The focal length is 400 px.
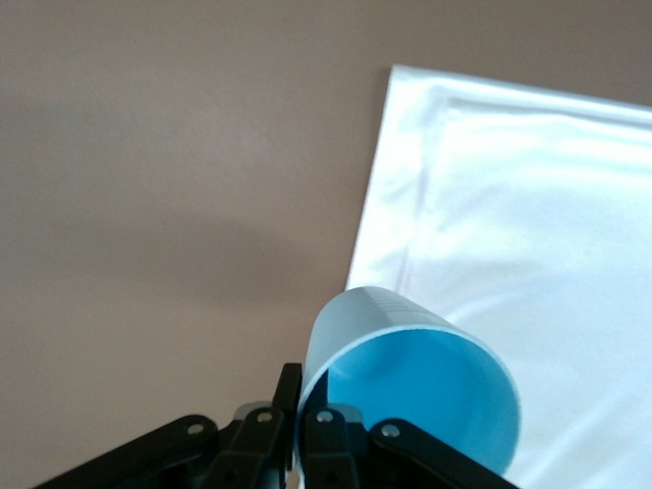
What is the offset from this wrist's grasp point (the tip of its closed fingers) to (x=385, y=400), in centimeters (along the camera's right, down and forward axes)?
(3.9, 1.4, 3.4)

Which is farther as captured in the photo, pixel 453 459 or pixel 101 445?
pixel 101 445

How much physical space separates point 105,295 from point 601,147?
404mm

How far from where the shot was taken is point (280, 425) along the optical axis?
0.114m

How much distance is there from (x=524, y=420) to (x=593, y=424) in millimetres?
59

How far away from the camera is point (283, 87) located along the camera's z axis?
290mm

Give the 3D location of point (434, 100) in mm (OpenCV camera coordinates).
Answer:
(76, -107, 285)

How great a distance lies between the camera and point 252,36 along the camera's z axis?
0.285 metres

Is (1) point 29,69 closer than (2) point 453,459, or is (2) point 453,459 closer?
(2) point 453,459

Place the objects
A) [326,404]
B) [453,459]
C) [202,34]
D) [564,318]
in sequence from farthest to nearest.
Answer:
[564,318]
[202,34]
[326,404]
[453,459]

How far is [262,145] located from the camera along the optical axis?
0.298 meters

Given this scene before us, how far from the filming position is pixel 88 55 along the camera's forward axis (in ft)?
0.961

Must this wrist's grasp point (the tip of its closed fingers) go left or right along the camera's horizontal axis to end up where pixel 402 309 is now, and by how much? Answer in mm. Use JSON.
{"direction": "right", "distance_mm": 45}

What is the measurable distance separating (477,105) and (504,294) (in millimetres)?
146

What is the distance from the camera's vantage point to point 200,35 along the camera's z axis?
28.6 centimetres

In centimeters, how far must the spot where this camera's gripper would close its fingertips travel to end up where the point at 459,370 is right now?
7.3

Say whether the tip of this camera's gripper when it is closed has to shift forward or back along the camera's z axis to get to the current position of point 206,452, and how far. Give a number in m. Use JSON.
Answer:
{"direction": "back", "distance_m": 0.058}

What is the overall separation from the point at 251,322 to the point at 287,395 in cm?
19.7

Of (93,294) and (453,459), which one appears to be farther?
(93,294)

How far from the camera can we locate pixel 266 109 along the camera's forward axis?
29.3 cm

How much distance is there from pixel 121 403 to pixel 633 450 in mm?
442

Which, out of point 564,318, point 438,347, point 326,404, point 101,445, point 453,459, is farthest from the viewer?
point 101,445

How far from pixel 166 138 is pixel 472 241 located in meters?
0.247

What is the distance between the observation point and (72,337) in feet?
1.100

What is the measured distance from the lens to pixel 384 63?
11.16 inches

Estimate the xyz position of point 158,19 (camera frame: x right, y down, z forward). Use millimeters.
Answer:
(-125, -167, 286)

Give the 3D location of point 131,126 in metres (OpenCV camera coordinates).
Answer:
(-0.151, -0.094, 0.301)
